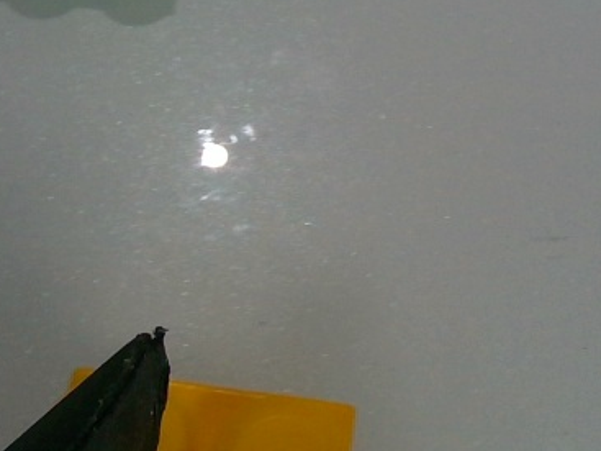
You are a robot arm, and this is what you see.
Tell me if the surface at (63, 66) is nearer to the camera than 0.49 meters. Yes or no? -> Yes
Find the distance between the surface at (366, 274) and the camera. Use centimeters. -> 20.5 centimeters
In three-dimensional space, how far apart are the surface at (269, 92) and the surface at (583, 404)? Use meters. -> 0.144 meters
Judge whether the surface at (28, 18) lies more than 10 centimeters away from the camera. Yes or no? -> Yes
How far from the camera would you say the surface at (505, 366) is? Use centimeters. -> 19.6 centimeters
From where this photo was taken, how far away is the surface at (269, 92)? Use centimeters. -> 23.0 centimeters
